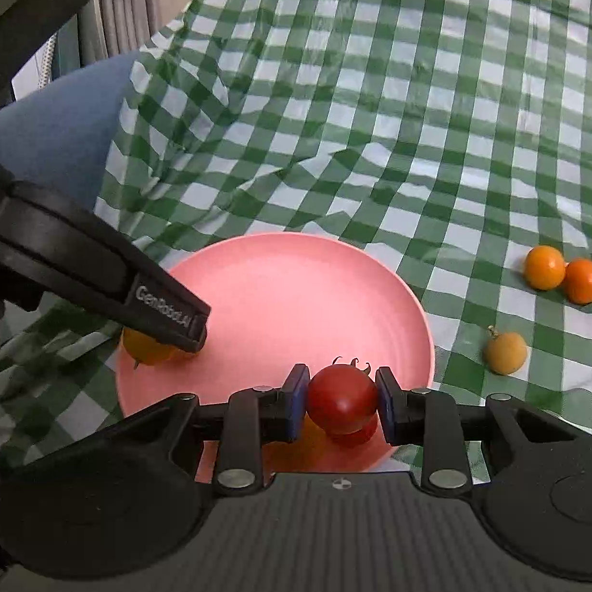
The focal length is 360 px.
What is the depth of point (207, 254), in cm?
25.7
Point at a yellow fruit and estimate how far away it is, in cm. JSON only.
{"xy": [505, 353], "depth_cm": 21.6}
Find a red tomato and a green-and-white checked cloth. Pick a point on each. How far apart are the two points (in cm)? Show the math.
Red tomato: pixel (342, 398), depth: about 12.0 cm
Green-and-white checked cloth: pixel (447, 122), depth: about 41.7 cm
Difference in the image plane: about 28.6 cm
Depth difference = 41.7 - 12.0 = 29.7 cm
Total distance = sqrt(difference in the image plane^2 + depth difference^2) = sqrt(28.6^2 + 29.7^2) = 41.2 cm
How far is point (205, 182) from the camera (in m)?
0.356
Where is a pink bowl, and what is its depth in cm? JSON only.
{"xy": [289, 298], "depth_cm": 25.5}
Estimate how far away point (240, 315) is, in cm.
24.3
